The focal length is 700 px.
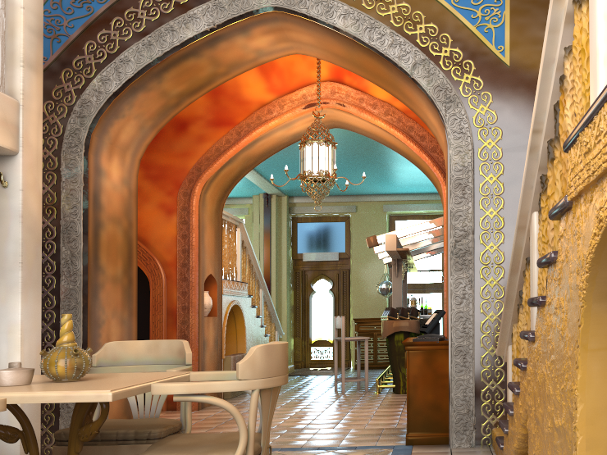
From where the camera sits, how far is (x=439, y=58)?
7.07 metres

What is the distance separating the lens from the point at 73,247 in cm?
741

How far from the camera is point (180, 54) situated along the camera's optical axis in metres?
7.65

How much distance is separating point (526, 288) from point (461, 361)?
210 cm

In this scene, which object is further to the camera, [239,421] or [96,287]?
[96,287]

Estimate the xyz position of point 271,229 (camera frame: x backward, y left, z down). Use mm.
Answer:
(-17937, 752, 62)

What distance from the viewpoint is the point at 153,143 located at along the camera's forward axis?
10950 millimetres

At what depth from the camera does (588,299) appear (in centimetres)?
230

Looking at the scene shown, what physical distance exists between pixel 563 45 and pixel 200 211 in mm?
8089

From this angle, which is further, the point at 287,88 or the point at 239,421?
the point at 287,88

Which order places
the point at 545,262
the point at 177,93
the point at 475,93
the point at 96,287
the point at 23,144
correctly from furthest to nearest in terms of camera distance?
the point at 177,93 → the point at 96,287 → the point at 475,93 → the point at 23,144 → the point at 545,262

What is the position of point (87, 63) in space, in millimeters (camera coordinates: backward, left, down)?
(-7712, 2120, -1599)

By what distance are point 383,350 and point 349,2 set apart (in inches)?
440

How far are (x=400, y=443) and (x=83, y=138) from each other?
14.4ft

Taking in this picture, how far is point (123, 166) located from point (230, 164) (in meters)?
2.85

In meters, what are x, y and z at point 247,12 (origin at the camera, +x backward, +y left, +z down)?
(-7.49, 0.56, -2.13)

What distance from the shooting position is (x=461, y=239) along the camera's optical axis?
22.1 feet

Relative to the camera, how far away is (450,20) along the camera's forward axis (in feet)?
23.3

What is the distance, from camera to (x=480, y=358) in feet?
21.7

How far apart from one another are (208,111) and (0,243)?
231 inches

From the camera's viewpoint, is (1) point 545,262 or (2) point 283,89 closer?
(1) point 545,262

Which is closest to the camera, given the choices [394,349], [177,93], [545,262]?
[545,262]

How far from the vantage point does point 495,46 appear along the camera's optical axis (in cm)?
697
